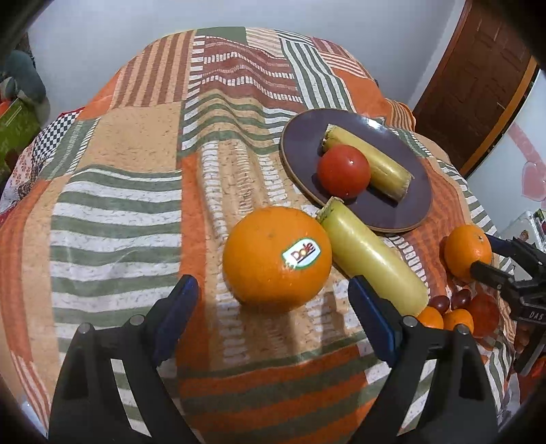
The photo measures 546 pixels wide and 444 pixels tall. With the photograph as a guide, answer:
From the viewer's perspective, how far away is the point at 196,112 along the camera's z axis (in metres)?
0.209

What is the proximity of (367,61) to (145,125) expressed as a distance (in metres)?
1.653

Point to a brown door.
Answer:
[477, 85]

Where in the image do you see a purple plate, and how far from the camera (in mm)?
(300, 142), 212 mm

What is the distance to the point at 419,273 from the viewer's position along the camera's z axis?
149 mm

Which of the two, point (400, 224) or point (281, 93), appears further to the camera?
point (281, 93)

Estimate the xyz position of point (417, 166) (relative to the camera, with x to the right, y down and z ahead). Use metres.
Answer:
(0.192, -0.071, 0.225)

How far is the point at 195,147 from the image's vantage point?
0.189m

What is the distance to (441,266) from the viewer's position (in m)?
0.156

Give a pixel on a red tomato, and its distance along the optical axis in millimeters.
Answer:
(344, 171), 161 millimeters

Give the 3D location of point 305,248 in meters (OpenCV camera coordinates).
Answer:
(0.016, 0.014, 0.105)

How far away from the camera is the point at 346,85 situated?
339 mm

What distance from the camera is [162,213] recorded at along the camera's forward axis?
0.158m

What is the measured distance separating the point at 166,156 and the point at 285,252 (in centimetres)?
16.7

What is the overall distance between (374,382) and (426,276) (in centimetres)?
10.4

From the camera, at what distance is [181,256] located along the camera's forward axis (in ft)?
0.459

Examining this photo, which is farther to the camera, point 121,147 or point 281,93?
point 281,93

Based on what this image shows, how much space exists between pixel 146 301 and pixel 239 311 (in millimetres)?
64

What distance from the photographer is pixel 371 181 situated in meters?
0.194

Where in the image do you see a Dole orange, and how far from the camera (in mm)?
[277,257], 102 mm

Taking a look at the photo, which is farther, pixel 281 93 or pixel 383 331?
pixel 281 93
